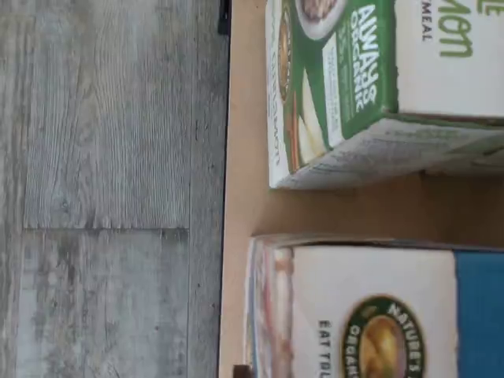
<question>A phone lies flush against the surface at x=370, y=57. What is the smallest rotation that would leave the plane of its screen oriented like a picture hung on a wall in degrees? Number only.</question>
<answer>16</answer>
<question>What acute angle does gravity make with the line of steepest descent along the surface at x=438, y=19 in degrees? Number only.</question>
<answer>84</answer>
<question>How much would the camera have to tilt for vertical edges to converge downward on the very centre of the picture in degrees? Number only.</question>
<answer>6</answer>
